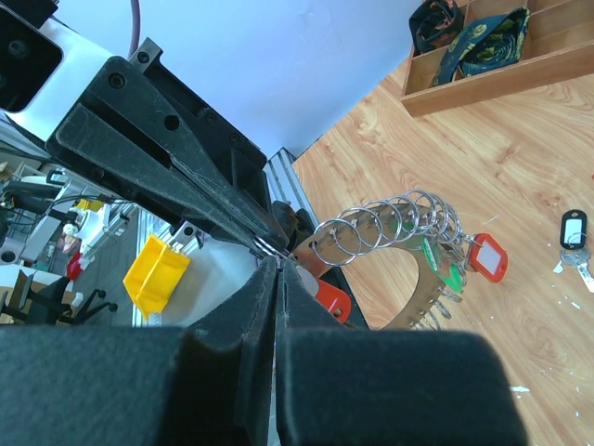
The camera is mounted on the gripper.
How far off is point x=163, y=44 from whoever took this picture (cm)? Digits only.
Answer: 63.2
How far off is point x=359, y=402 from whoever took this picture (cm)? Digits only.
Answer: 3.0
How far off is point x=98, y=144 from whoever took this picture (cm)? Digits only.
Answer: 17.0
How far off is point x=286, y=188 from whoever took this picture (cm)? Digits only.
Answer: 76.3
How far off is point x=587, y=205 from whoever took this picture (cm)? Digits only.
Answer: 39.3
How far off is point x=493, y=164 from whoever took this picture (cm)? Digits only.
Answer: 48.6
